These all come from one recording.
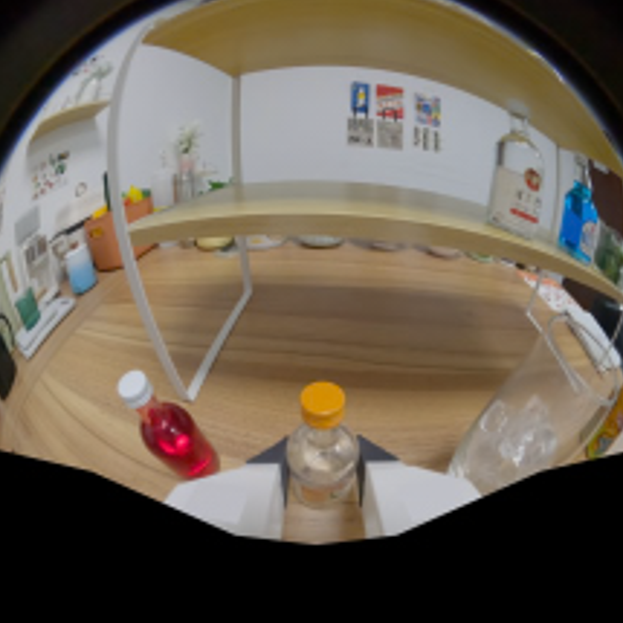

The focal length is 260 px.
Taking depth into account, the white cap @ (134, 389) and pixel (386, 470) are 12.1cm apart.
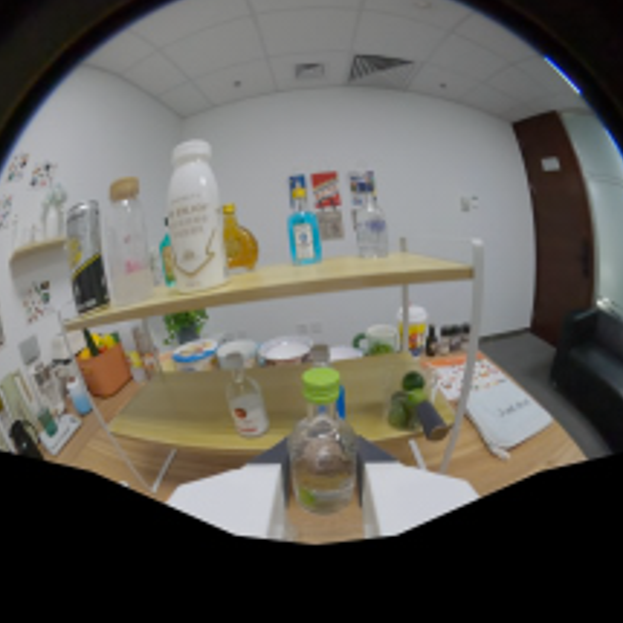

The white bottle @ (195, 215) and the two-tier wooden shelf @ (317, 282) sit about 12.0cm from each other.
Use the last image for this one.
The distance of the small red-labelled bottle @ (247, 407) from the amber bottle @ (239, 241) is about 20.0cm.
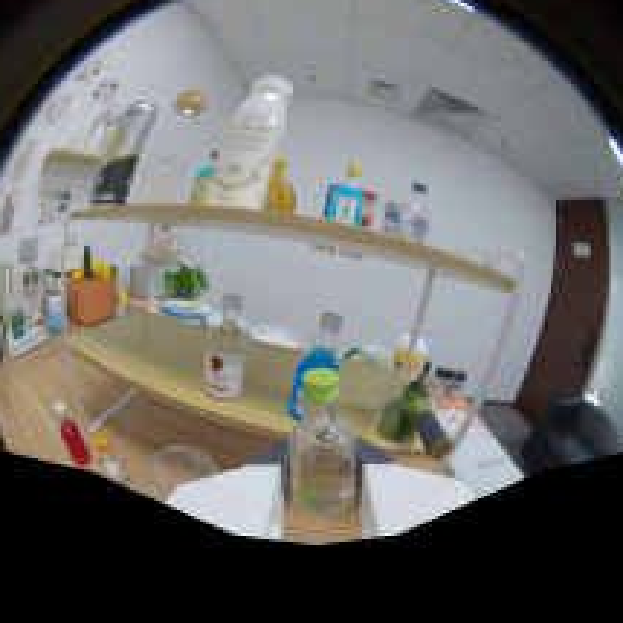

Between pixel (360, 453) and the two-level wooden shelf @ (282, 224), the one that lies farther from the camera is the two-level wooden shelf @ (282, 224).
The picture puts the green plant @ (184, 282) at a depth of 134.8cm.
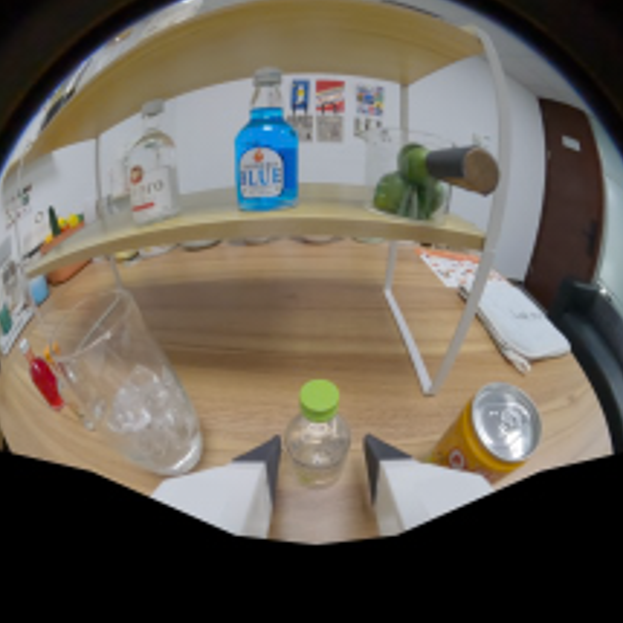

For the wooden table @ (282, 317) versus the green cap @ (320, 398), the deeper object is the wooden table.
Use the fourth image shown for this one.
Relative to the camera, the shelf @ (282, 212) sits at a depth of 13.6cm.
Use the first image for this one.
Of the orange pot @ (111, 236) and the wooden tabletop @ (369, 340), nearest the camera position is the wooden tabletop.
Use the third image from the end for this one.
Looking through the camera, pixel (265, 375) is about 39.8cm away.
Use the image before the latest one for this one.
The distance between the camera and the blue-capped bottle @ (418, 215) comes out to 26.4cm.
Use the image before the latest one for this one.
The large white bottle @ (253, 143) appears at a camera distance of 16.6cm.
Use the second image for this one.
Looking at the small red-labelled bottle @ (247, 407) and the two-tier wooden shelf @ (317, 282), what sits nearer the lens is the two-tier wooden shelf.
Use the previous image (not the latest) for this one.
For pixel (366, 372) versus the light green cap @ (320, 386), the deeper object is pixel (366, 372).
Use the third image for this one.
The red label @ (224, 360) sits 20.5cm from the camera.
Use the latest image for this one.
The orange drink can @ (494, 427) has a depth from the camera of 8.9cm.
